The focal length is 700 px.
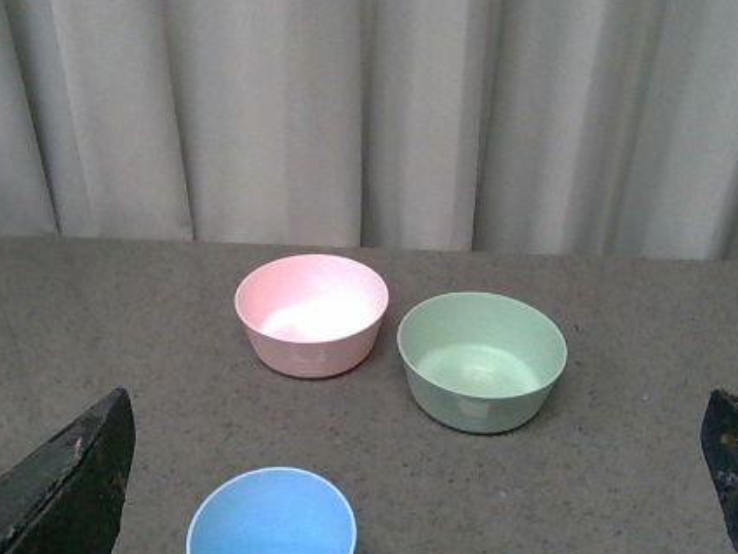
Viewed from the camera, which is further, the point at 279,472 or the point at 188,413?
the point at 188,413

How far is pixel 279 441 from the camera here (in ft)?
1.568

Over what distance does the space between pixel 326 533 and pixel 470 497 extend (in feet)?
0.395

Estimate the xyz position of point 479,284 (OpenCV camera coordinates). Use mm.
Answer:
(103, 7, 655)

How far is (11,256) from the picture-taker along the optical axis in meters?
0.678

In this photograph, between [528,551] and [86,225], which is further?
[86,225]

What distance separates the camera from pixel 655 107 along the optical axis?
666 millimetres

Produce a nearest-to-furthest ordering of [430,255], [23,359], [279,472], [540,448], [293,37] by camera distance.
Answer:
[279,472] < [540,448] < [23,359] < [293,37] < [430,255]

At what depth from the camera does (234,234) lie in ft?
2.387

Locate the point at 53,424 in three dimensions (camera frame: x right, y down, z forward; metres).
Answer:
(-0.225, 0.105, 0.488)

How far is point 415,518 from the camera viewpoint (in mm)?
428

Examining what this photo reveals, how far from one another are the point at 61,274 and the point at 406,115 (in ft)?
1.188

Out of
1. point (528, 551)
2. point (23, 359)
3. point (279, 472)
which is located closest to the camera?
point (279, 472)

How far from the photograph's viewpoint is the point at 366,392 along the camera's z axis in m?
0.523

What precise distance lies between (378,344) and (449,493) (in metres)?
0.158

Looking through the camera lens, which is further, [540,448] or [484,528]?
[540,448]

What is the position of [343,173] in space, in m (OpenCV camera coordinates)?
(-0.025, -0.101, 0.673)

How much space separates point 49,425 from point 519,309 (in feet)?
1.171

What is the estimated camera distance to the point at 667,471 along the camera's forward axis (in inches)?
18.32

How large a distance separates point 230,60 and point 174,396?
303mm

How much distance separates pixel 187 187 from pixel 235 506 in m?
0.428

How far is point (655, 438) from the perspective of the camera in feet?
1.611

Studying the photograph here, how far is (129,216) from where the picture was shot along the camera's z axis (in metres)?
0.704
